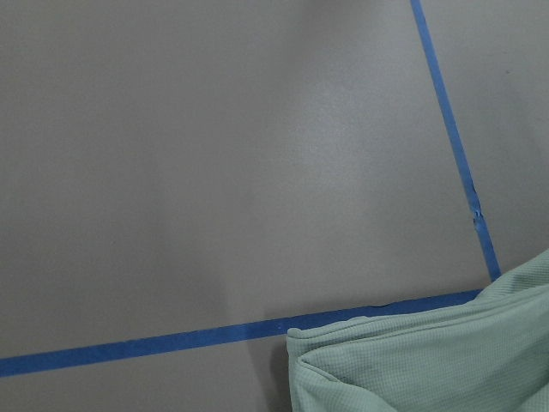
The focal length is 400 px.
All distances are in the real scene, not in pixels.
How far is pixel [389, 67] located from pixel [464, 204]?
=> Approx. 12.8 centimetres
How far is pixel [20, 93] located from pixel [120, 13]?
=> Approx. 9.4 centimetres
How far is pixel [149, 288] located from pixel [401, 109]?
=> Approx. 23.4 centimetres
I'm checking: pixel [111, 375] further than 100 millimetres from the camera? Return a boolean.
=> True
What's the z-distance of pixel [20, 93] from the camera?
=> Approx. 26.7 centimetres
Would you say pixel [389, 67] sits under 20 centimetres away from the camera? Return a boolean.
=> False
